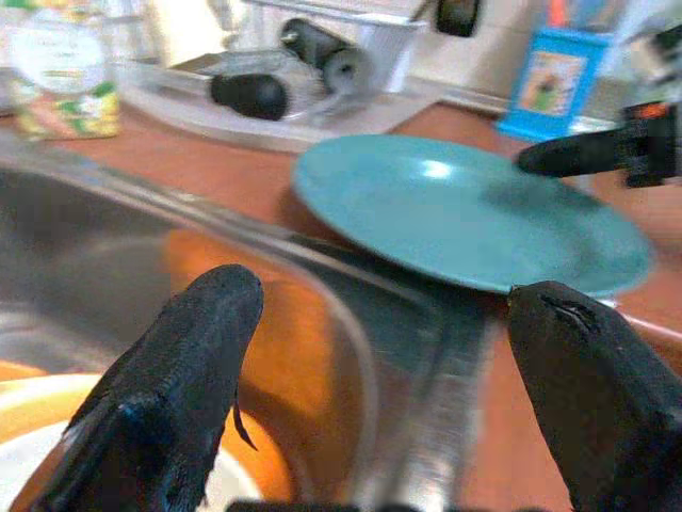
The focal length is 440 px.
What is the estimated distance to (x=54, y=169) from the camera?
0.30 m

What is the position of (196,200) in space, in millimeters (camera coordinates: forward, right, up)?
(296, -103, 41)

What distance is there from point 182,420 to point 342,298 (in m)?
0.17

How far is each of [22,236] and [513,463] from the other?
0.35 meters

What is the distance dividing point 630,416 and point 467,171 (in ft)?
1.06

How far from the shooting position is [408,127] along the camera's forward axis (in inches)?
21.38

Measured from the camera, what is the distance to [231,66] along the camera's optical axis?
0.50 metres

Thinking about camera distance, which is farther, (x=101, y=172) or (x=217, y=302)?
(x=101, y=172)

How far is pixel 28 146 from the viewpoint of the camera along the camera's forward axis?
32.2cm

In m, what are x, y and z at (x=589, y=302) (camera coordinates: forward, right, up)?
(0.081, 0.046, -0.008)

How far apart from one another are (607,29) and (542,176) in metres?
0.39

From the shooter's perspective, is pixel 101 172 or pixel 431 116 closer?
pixel 101 172

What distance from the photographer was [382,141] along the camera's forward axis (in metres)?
0.37

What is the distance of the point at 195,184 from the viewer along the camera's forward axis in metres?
0.32

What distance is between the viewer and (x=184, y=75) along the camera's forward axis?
0.44m

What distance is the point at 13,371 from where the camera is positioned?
0.28 metres

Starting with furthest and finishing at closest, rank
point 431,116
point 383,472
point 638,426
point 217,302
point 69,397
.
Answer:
point 431,116 > point 69,397 > point 383,472 > point 217,302 > point 638,426

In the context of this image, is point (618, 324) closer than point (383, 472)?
Yes

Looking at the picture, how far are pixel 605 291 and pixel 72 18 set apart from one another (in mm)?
406

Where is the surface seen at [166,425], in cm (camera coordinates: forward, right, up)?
(6.0, -2.5, -2.3)

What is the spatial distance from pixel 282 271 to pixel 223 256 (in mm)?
44

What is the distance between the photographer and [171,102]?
1.404 feet

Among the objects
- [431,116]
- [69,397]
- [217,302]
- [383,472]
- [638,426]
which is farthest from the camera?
[431,116]
